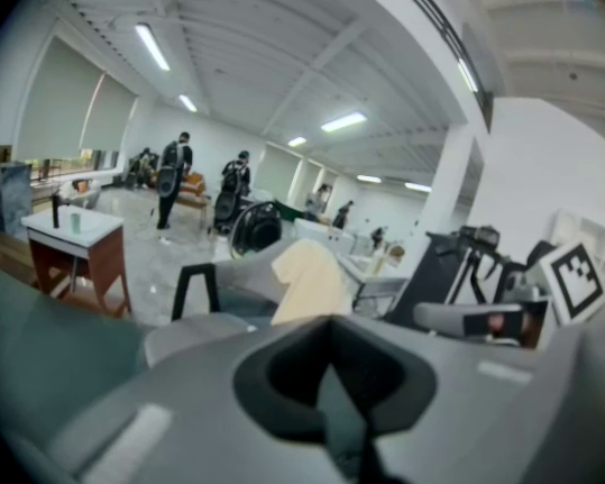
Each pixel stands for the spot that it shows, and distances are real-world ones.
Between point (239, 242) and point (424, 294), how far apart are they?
1.317 meters

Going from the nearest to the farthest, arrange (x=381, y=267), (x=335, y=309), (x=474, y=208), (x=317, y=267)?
(x=335, y=309)
(x=317, y=267)
(x=381, y=267)
(x=474, y=208)

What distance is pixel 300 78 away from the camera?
188.8cm

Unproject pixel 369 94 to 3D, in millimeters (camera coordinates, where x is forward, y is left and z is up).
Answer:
(1748, -877, 2057)

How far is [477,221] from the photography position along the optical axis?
1.534 metres

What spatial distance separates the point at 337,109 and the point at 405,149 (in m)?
1.694

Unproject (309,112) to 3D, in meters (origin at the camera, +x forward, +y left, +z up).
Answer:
(2.991, -0.070, 2.697)

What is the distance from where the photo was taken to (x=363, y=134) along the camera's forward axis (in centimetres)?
308.1

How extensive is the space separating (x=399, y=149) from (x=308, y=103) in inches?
85.09

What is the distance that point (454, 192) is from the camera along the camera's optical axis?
4.246ft

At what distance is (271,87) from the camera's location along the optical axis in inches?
92.33

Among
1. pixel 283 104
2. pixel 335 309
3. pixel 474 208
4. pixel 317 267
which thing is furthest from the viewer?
pixel 283 104

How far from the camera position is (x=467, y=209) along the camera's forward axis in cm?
314.9

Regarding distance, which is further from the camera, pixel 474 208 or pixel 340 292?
pixel 474 208

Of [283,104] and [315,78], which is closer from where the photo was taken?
[315,78]

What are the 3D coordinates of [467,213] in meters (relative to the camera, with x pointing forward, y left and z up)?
(3.160, -4.284, 0.697)

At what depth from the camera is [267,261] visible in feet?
2.077

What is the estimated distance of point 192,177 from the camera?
184.46 inches

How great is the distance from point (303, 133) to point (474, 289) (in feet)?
16.358

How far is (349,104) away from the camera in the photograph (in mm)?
2212

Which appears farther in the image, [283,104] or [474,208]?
[283,104]

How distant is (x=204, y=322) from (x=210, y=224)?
11.171ft

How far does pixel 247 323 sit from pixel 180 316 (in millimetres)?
243
